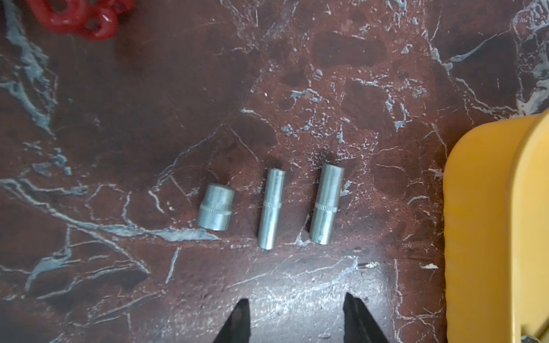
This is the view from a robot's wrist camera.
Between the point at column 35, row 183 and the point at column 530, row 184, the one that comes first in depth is the point at column 35, row 183.
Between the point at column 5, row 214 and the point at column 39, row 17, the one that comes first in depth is the point at column 39, row 17.
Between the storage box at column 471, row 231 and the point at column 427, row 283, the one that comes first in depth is the storage box at column 471, row 231.
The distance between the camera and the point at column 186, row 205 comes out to 16.6 centimeters.
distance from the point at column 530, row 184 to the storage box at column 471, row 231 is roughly 10.1 centimeters
